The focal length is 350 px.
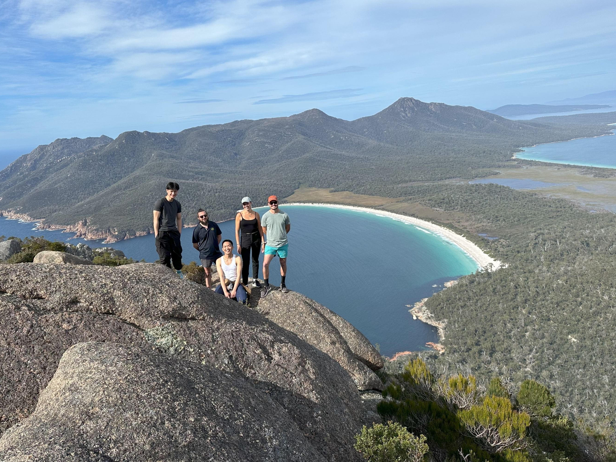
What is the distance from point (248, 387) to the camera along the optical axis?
651cm

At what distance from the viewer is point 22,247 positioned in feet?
98.6

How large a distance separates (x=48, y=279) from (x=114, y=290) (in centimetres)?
134

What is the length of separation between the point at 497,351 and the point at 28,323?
228 ft

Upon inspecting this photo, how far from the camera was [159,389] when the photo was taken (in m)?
5.22

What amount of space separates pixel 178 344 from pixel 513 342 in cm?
6995

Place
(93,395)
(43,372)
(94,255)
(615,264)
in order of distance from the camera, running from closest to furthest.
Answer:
(93,395)
(43,372)
(94,255)
(615,264)

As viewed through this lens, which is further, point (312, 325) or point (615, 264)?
point (615, 264)

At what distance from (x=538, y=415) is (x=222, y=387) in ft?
59.9

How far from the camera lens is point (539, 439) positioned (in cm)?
1422

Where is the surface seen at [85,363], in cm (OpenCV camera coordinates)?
(-369, 219, 560)

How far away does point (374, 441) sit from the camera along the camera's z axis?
728 cm

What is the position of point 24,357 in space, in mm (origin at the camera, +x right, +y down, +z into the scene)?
(-5241, 2338, 6187)

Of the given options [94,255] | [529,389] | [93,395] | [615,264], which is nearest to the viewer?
[93,395]

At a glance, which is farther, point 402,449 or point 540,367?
point 540,367

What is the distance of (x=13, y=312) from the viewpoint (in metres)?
6.54

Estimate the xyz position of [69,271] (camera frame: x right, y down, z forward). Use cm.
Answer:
(-544, 93, 769)

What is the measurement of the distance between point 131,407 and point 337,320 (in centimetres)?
882

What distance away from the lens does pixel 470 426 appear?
10335 millimetres

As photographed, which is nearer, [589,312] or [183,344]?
[183,344]

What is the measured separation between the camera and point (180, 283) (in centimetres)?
867

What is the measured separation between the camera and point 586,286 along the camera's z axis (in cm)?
7208

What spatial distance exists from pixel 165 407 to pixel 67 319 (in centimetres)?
347
